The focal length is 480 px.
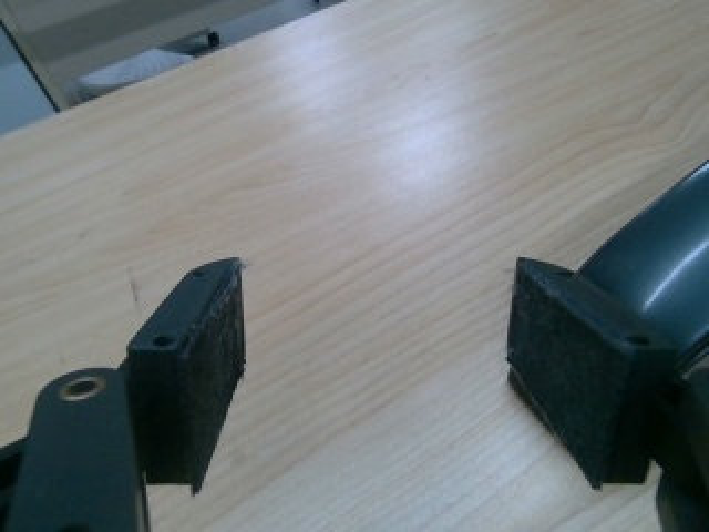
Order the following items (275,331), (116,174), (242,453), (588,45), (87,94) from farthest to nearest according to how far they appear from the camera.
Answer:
(87,94), (588,45), (116,174), (275,331), (242,453)

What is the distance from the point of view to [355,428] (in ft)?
0.62

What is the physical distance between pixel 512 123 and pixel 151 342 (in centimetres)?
29.5

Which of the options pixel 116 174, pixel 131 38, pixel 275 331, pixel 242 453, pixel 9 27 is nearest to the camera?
pixel 242 453

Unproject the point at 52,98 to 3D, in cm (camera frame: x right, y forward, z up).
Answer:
(-78.6, 119.9, 43.5)

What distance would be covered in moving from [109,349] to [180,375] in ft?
0.62

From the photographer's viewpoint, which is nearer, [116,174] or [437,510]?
[437,510]

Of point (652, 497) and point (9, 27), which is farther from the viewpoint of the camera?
point (9, 27)

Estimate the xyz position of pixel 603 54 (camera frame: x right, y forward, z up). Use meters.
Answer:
(0.182, 0.360, 0.155)

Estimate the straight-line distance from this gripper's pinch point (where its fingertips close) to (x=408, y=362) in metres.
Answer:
0.10

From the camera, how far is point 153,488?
0.603 feet

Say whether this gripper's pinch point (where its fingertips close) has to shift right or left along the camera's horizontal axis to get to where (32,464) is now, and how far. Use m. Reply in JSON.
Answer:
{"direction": "left", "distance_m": 0.042}

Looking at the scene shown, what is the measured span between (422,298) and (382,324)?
2.4cm

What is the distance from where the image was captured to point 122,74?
5.541ft

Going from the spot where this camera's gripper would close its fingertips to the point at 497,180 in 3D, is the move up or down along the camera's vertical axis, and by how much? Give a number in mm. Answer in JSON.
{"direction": "up", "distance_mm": 56}

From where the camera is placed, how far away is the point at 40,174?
0.36 metres

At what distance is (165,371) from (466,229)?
207mm

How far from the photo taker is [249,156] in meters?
0.33

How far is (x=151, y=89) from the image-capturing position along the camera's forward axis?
1.425ft

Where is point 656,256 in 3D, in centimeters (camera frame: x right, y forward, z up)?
(9.5, 15.6, 0.3)

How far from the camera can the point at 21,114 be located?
1.16m

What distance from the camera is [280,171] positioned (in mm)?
316

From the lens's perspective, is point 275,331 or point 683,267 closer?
point 683,267

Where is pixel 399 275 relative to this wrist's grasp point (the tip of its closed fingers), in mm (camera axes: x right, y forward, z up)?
(19, 127, 2)

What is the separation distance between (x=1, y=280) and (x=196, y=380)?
0.28m

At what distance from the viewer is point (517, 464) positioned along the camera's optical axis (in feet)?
0.57

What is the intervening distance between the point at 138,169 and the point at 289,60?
175 mm
